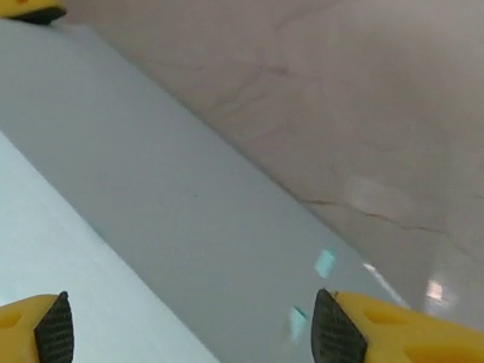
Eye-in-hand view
The straight-line distance between the gripper tips and the paper box at <102, 208> is 1.7 inches.
